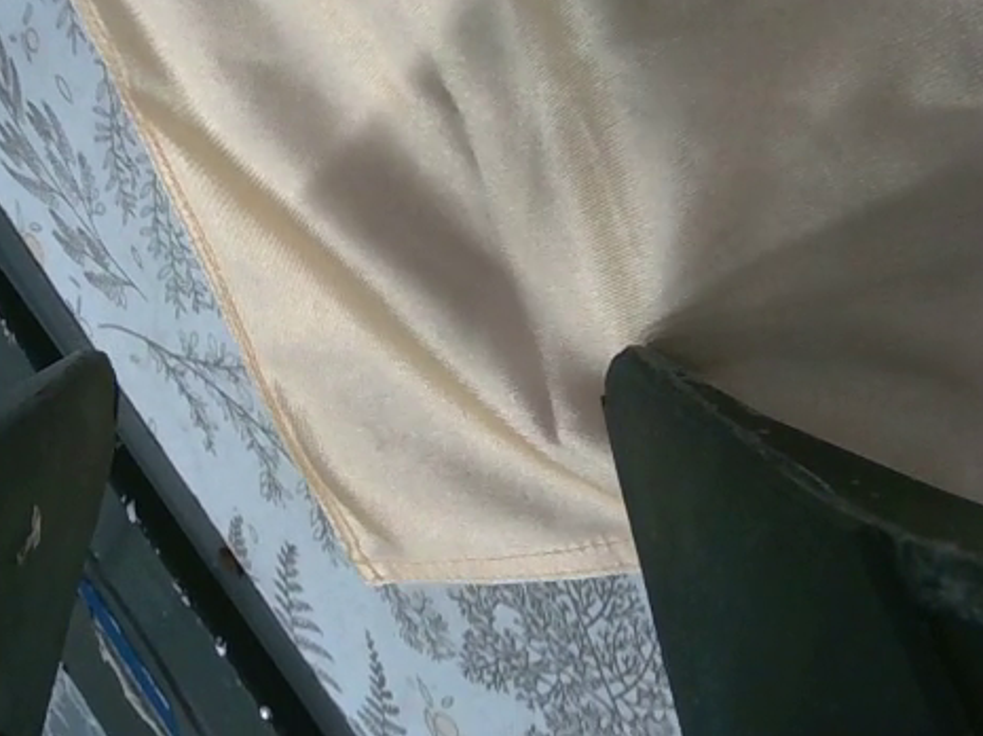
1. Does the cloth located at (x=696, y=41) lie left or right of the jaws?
Right.
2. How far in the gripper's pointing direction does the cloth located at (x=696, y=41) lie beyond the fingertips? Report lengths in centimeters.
About 2.3 cm.
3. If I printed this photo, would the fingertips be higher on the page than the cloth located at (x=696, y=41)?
No.
